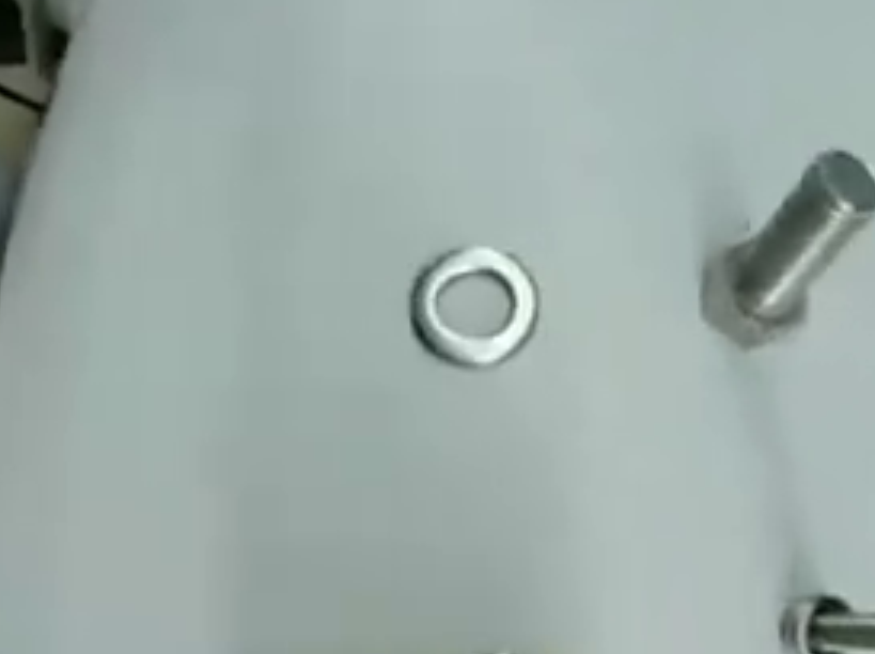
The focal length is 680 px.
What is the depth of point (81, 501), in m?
0.174
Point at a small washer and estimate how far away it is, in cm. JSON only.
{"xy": [453, 344], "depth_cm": 18.4}
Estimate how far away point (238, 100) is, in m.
0.214
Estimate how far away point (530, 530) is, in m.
0.170
